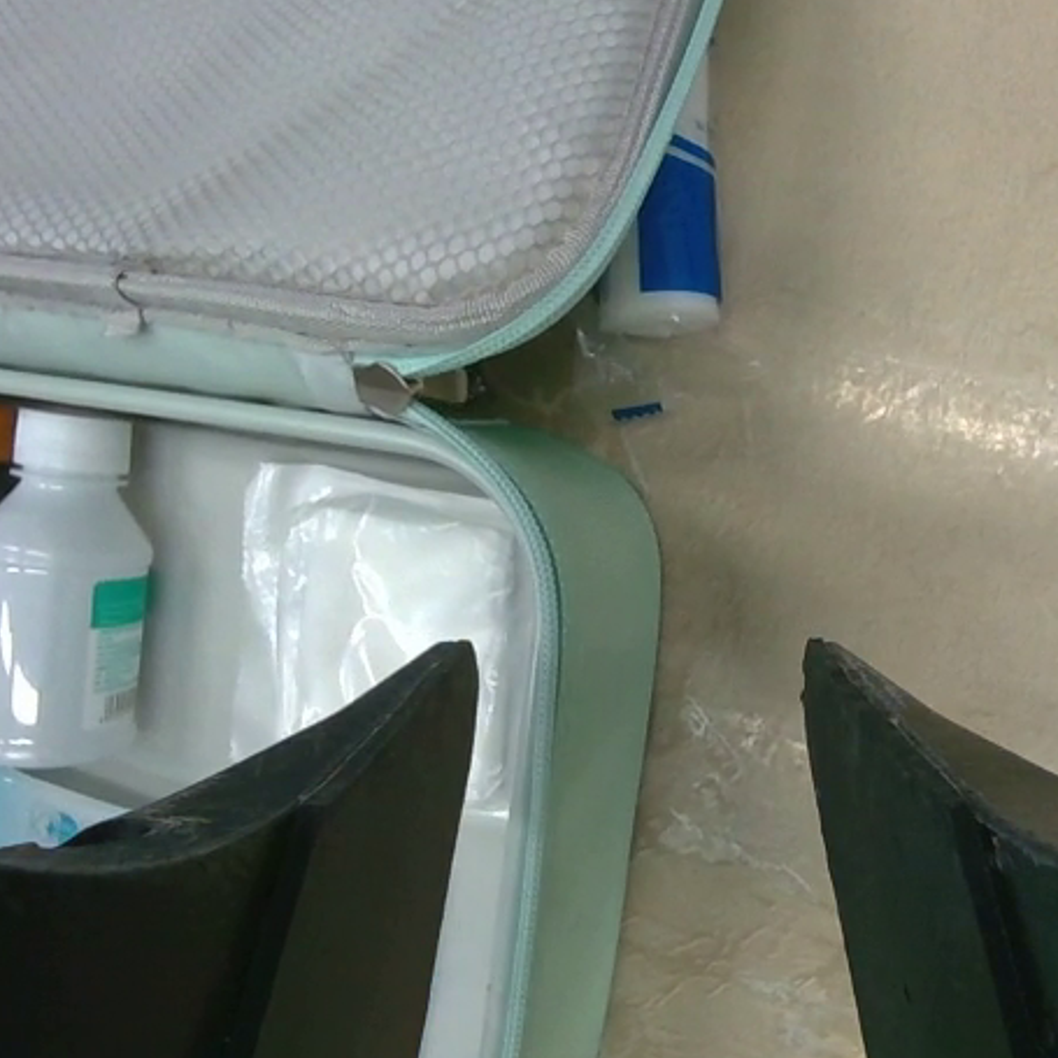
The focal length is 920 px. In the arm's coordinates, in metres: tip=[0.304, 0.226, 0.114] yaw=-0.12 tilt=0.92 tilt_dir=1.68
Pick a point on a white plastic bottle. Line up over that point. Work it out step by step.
White plastic bottle: pixel (59, 556)
Where the gripper would land: (745, 624)
Error right in the picture ≈ -0.184 m
Error up in the picture ≈ 0.018 m
Picture right, in the arm's axes = (cos(yaw), sin(yaw)) = (cos(-0.12), sin(-0.12)) = (0.993, -0.120)
Picture up, in the arm's axes = (-sin(yaw), cos(yaw)) = (0.120, 0.993)
Move = error right × picture right + error up × picture up = -0.184 × (0.993, -0.120) + 0.018 × (0.120, 0.993) = (-0.181, 0.040) m
Target = tip + move = (0.304, 0.226) + (-0.181, 0.040) = (0.123, 0.266) m
Length of the move = √((-0.181)² + 0.040²) = 0.185 m
Lined up before the move (within 0.02 m)? 0.185 ≥ 0.02, so no
